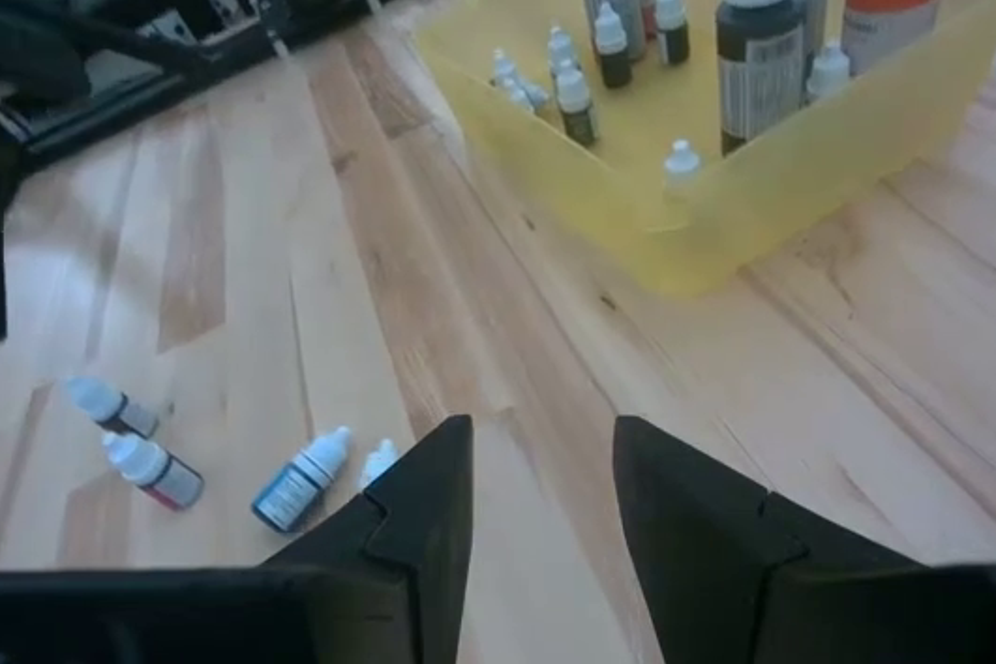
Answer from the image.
| L/R offset from the fingertips to the small whitish food coloring bottle at x=119, y=415 | 19.1 cm left |
| fingertips to the white cap at x=831, y=64 along approach axis | 19.3 cm |
| the white cap at x=831, y=64 lateral side vs the fingertips | right |
| distance from camera to the small whitish food coloring bottle at x=119, y=415 | 29.7 cm |
| Cam view up-or-down from the gripper axis for the white cap at x=831, y=64 | up |
